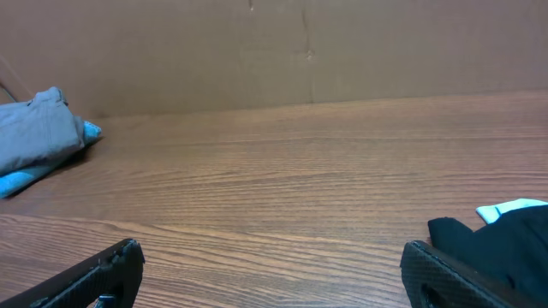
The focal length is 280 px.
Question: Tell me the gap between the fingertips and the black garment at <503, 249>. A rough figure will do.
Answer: The Euclidean distance from the gripper fingertips to the black garment at <503, 249> is 25cm.

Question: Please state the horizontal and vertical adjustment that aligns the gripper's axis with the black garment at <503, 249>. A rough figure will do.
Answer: The in-plane displacement from the gripper axis to the black garment at <503, 249> amounts to 20cm right and 10cm down.

